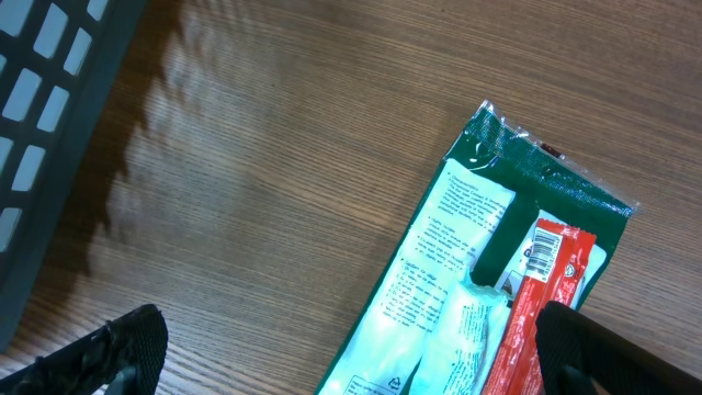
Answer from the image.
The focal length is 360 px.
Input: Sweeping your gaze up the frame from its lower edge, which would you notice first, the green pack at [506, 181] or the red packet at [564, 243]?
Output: the red packet
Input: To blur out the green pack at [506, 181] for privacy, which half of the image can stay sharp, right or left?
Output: left
